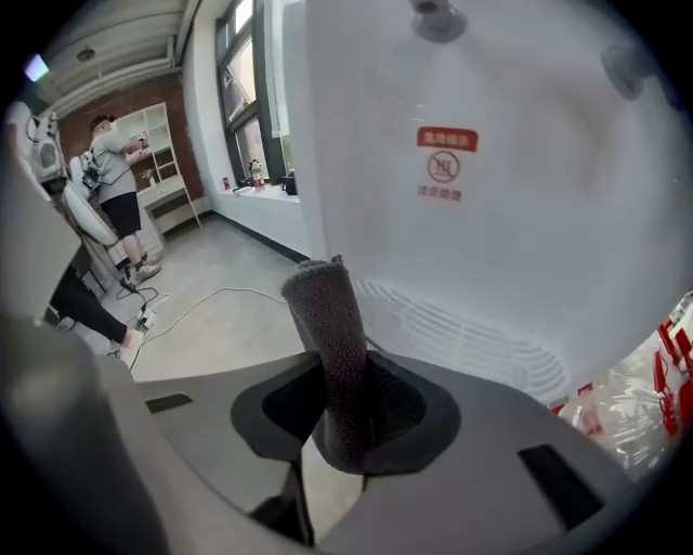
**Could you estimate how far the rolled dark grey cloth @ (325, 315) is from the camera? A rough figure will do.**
approx. 9 cm

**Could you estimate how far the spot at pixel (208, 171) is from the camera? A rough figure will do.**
approx. 140 cm

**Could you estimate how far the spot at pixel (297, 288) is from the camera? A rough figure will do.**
approx. 10 cm

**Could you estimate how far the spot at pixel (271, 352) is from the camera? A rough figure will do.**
approx. 57 cm

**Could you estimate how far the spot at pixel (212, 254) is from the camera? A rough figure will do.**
approx. 118 cm

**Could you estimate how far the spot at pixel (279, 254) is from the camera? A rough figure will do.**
approx. 108 cm

